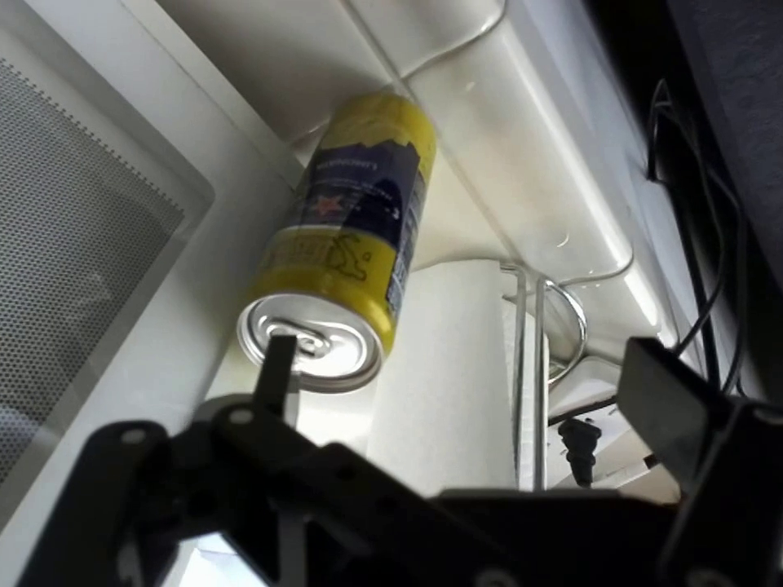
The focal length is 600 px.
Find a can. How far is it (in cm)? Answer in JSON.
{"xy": [355, 192], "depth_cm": 22.6}
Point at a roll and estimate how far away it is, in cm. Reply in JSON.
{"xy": [447, 384], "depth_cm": 29.4}
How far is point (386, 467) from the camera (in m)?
0.289
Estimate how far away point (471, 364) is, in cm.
29.7
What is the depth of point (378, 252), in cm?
21.0
